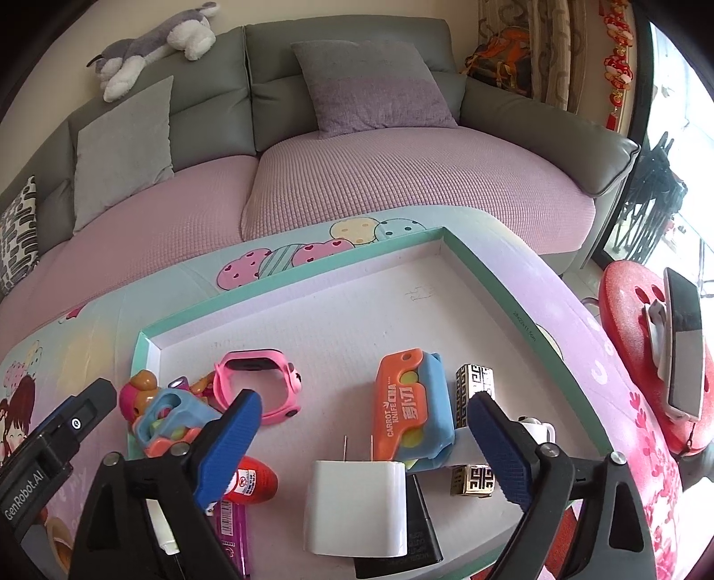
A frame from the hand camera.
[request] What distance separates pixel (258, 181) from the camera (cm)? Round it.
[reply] 49 cm
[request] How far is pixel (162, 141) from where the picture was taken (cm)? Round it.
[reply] 50 cm
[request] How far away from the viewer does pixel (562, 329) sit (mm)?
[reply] 189 mm
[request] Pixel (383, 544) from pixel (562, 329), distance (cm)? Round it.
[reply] 21 cm
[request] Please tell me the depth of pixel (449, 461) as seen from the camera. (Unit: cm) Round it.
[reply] 12 cm
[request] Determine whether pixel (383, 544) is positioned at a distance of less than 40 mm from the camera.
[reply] No
